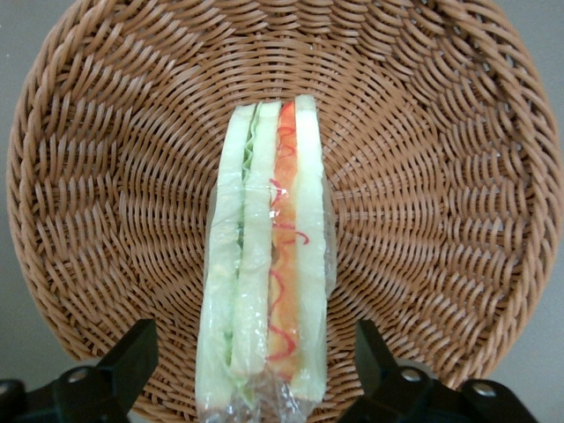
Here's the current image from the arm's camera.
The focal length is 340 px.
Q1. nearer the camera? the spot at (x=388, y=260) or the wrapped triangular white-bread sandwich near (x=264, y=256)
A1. Pretty sure it's the wrapped triangular white-bread sandwich near (x=264, y=256).

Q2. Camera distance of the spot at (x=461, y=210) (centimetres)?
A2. About 21.0 centimetres from the camera.

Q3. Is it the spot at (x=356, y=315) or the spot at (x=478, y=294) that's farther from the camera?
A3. I think the spot at (x=356, y=315).

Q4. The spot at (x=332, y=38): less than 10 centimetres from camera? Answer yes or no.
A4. No.

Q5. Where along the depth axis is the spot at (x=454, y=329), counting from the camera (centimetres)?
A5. 20.4 centimetres or so.

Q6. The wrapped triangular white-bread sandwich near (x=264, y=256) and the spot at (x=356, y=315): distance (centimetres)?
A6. Somewhere around 12.5 centimetres.

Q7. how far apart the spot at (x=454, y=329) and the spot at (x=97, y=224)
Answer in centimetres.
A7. I'd say 23.3 centimetres.

